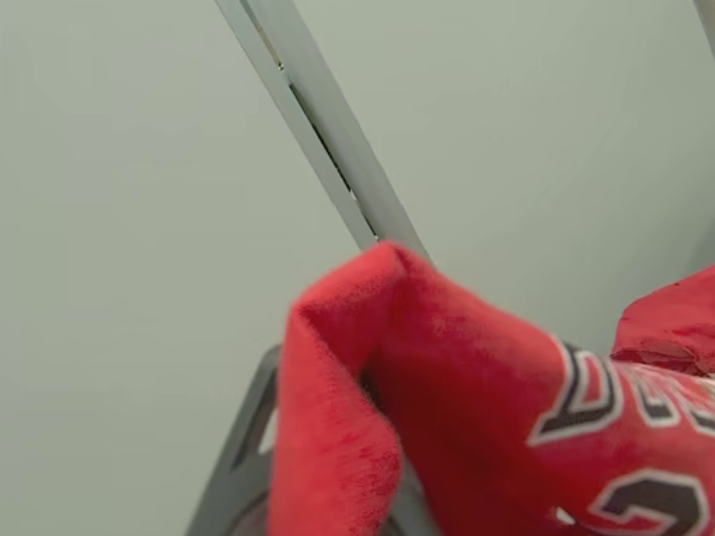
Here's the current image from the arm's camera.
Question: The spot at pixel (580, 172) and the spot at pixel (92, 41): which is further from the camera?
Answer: The spot at pixel (580, 172)

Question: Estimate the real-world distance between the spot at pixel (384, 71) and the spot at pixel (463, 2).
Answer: 7.5 inches

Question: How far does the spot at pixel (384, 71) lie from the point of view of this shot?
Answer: 31.5 inches

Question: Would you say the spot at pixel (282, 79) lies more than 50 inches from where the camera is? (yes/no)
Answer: No

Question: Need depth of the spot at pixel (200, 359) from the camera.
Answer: 23.1 inches

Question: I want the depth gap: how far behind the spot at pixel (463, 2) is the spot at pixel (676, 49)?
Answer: 15.8 inches

